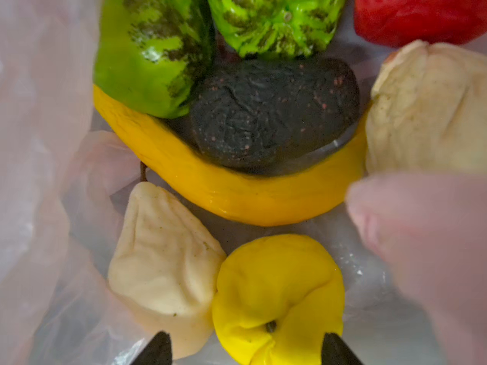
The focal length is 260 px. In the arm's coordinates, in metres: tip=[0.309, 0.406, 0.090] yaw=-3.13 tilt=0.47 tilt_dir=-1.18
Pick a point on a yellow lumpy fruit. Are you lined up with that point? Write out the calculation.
Yellow lumpy fruit: pixel (277, 306)
Where the gripper would land: (262, 315)
Error right in the picture ≈ 0.007 m
Error up in the picture ≈ 0.004 m
Picture right, in the arm's axes = (cos(yaw), sin(yaw)) = (cos(-3.13), sin(-3.13)) = (-1.000, -0.012)
Picture up, in the arm's axes = (-sin(yaw), cos(yaw)) = (0.012, -1.000)
Move = error right * picture right + error up * picture up = 0.007 * (-1.000, -0.012) + 0.004 * (0.012, -1.000) = (-0.007, -0.004) m
New position = tip + move = (0.309, 0.406) + (-0.007, -0.004) = (0.302, 0.402) m
Distance to move = sqrt((-0.007)^2 + (-0.004)^2) = 0.008 m
Lined up (within 0.02 m)? 0.008 < 0.02, so yes
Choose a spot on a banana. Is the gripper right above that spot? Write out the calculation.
Banana: pixel (235, 190)
Where the gripper would land: (262, 315)
Error right in the picture ≈ -0.019 m
Error up in the picture ≈ 0.053 m
Picture right, in the arm's axes = (cos(yaw), sin(yaw)) = (cos(-3.13), sin(-3.13)) = (-1.000, -0.012)
Picture up, in the arm's axes = (-sin(yaw), cos(yaw)) = (0.012, -1.000)
Move = error right * picture right + error up * picture up = -0.019 * (-1.000, -0.012) + 0.053 * (0.012, -1.000) = (0.020, -0.053) m
New position = tip + move = (0.309, 0.406) + (0.020, -0.053) = (0.329, 0.353) m
Distance to move = sqrt(0.020^2 + (-0.053)^2) = 0.057 m
Lined up (within 0.02 m)? 0.057 >= 0.02, so no
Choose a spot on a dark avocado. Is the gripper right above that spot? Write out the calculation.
Dark avocado: pixel (274, 112)
Where the gripper would land: (262, 315)
Error right in the picture ≈ 0.004 m
Error up in the picture ≈ 0.087 m
Picture right, in the arm's axes = (cos(yaw), sin(yaw)) = (cos(-3.13), sin(-3.13)) = (-1.000, -0.012)
Picture up, in the arm's axes = (-sin(yaw), cos(yaw)) = (0.012, -1.000)
Move = error right * picture right + error up * picture up = 0.004 * (-1.000, -0.012) + 0.087 * (0.012, -1.000) = (-0.003, -0.087) m
New position = tip + move = (0.309, 0.406) + (-0.003, -0.087) = (0.306, 0.319) m
Distance to move = sqrt((-0.003)^2 + (-0.087)^2) = 0.087 m
Lined up (within 0.02 m)? 0.087 >= 0.02, so no
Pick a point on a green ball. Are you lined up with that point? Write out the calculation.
Green ball: pixel (277, 8)
Where the gripper would land: (262, 315)
Error right in the picture ≈ 0.005 m
Error up in the picture ≈ 0.128 m
Picture right, in the arm's axes = (cos(yaw), sin(yaw)) = (cos(-3.13), sin(-3.13)) = (-1.000, -0.012)
Picture up, in the arm's axes = (-sin(yaw), cos(yaw)) = (0.012, -1.000)
Move = error right * picture right + error up * picture up = 0.005 * (-1.000, -0.012) + 0.128 * (0.012, -1.000) = (-0.003, -0.128) m
New position = tip + move = (0.309, 0.406) + (-0.003, -0.128) = (0.306, 0.278) m
Distance to move = sqrt((-0.003)^2 + (-0.128)^2) = 0.128 m
Lined up (within 0.02 m)? 0.128 >= 0.02, so no
